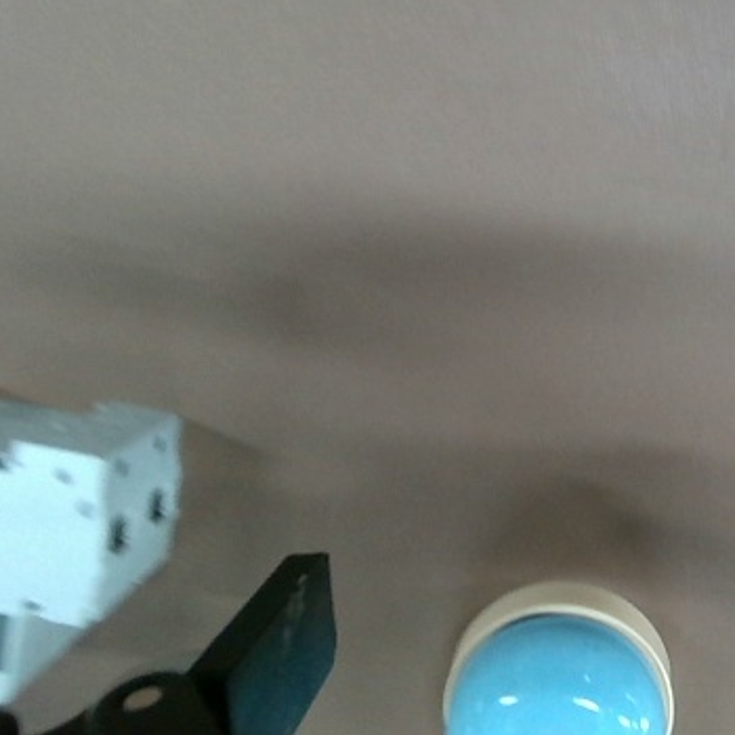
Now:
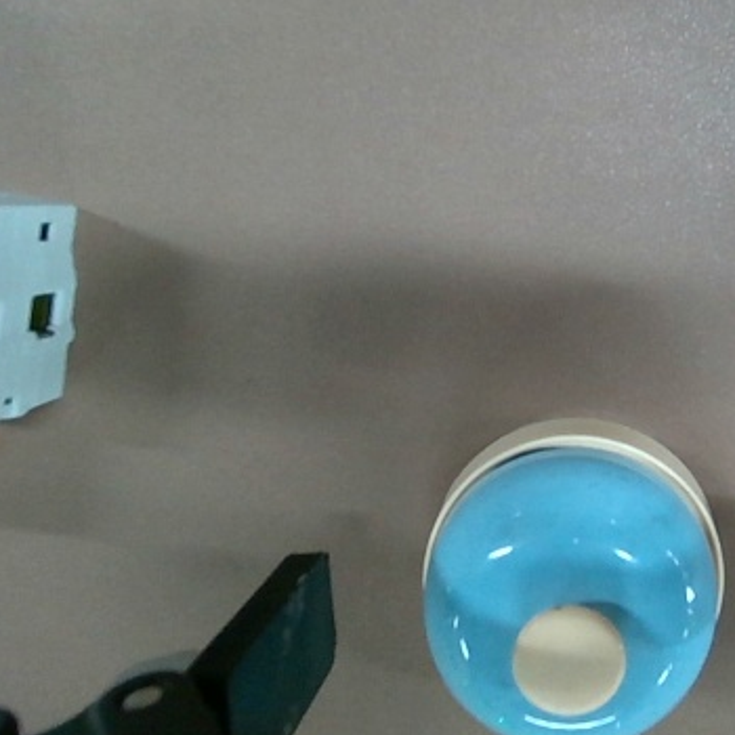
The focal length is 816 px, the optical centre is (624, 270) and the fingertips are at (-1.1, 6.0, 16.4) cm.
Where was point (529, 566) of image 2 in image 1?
[527, 715]
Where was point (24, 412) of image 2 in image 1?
[140, 577]
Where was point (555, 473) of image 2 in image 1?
[549, 641]
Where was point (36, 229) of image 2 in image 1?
[153, 443]
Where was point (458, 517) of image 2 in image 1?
[474, 668]
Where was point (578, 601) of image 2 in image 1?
out of view
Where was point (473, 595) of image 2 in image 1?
[485, 733]
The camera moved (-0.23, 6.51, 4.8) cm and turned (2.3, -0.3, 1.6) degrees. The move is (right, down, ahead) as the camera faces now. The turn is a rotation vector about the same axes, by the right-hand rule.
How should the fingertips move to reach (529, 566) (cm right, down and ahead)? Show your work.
In image 1: (527, 715)
Lens distortion: small
Corrected for the turn = (527, 715) rotated by (-2.3, 0.3, -1.6) degrees = (542, 761)
Disparity in y = 761 − 566 = 195 px
Pixels from centre = 761 − 270 = 491 px
Depth = (focal length × move down − pixels from centre × move ahead) / disparity = (816 × 6.51 − 491 × 4.8) / 195 = (5312.16 − 2356.8) / 195 = 2955.36 / 195 = 15.2 cm
Right of the camera = (x − centre x) × depth / focal length = (529 − 624) × 15.2 / 816 = -1.8 cm
Down from the camera = (y − centre y) × depth / focal length = (566 − 270) × 15.2 / 816 = 5.5 cm
Offset = (right, down, depth) − fingertips = (-1.8, 5.5, 15.2) − (-1.1, 6.0, 16.4) = (-0.7, -0.5, -1.2) cm
Between the fingers? yes
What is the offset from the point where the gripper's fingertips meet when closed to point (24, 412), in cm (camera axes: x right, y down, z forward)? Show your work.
In image 1: (140, 577)
Lens distortion: small
Corrected for the turn = (140, 577) rotated by (-2.3, 0.3, -1.6) degrees = (147, 628)
Disparity in y = 628 − 412 = 216 px
Pixels from centre = 628 − 270 = 358 px
Depth = (focal length × move down − pixels from centre × move ahead) / disparity = (816 × 6.51 − 358 × 4.8) / 216 = (5312.16 − 1718.4) / 216 = 3593.76 / 216 = 16.6 cm
Right of the camera ≈ -12.4 cm
Down from the camera ≈ 2.9 cm
Offset = (right, down, depth) − fingertips = (-12.4, 2.9, 16.6) − (-1.1, 6.0, 16.4) = (-11.3, -3.1, 0.2) cm
Between the fingers? no
